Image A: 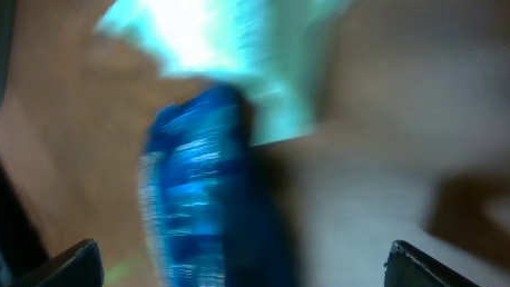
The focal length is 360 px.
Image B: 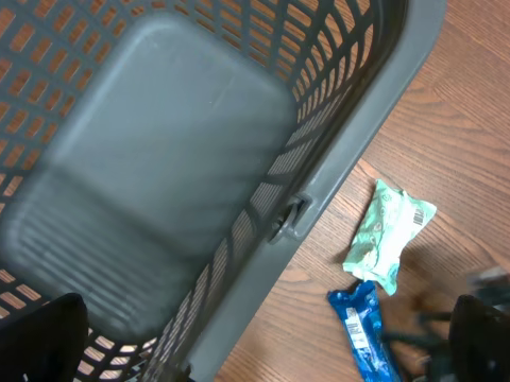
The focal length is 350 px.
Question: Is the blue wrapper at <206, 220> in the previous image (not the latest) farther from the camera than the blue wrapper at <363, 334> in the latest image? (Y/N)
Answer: N

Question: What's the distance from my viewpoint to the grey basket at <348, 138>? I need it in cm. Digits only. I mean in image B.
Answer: 15.6

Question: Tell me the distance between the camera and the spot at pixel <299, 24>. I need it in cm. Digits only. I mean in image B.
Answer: 27.5

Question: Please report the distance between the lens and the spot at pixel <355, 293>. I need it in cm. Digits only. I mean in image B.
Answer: 41.9

